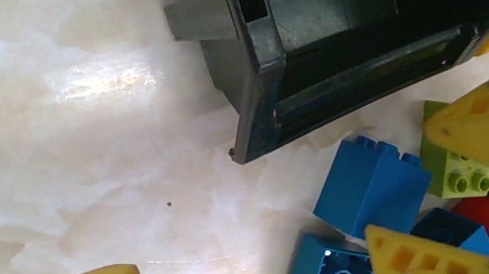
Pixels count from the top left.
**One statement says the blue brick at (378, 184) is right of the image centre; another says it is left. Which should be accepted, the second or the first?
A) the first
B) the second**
A

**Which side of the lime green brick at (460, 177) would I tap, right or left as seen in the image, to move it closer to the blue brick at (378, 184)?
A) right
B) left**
A

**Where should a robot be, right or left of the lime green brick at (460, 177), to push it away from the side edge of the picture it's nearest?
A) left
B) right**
B

